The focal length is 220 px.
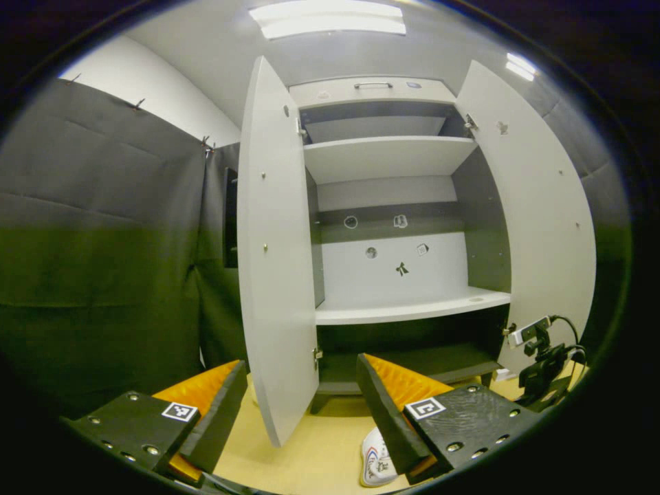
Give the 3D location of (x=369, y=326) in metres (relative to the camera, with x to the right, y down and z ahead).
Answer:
(0.135, 0.289, 0.668)

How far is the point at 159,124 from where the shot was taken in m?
0.82

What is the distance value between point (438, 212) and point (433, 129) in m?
0.38

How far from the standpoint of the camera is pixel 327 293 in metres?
0.70

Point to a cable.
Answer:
(574, 329)

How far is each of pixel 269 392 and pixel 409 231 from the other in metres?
0.63

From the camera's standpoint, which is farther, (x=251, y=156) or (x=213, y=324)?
(x=213, y=324)

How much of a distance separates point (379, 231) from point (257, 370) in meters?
0.59

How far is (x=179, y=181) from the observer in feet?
3.15

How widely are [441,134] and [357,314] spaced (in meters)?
0.79

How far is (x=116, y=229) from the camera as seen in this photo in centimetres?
57.0

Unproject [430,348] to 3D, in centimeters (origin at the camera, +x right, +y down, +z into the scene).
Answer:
(32.4, 35.0, 57.0)

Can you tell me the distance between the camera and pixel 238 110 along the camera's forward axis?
2.12 meters

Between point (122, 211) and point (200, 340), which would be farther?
point (200, 340)

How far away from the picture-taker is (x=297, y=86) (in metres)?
0.60

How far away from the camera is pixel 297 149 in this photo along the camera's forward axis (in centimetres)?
47.0

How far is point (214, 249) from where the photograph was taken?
0.91 meters

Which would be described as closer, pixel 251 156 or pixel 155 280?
pixel 251 156
